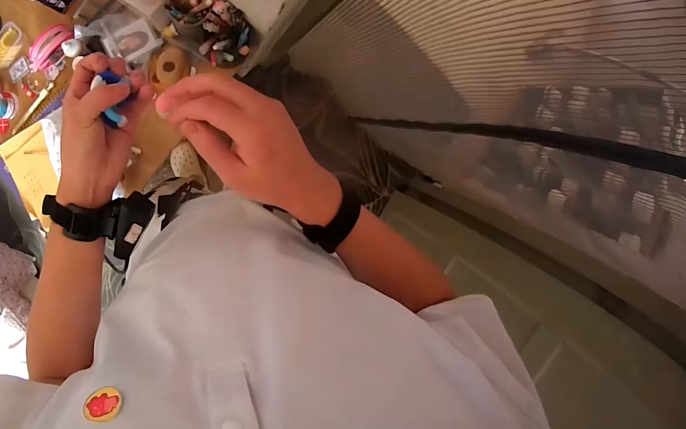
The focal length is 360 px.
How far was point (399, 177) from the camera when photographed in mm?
1541

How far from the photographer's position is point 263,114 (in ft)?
0.892

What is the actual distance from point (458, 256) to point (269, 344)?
0.924 meters

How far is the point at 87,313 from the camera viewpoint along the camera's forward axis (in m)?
0.286

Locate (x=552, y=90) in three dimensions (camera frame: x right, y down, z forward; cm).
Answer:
(103.8, -52.0, 142.2)

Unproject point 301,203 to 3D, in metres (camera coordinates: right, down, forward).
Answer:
(-0.037, -0.009, 0.315)

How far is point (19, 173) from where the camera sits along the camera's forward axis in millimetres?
505

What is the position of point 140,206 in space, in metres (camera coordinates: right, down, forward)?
(-0.193, -0.006, 0.306)

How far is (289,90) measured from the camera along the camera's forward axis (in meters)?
1.356

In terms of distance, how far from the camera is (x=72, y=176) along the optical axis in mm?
253

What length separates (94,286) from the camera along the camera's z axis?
293mm

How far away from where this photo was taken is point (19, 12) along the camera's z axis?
1.370ft

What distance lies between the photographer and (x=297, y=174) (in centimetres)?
30.2
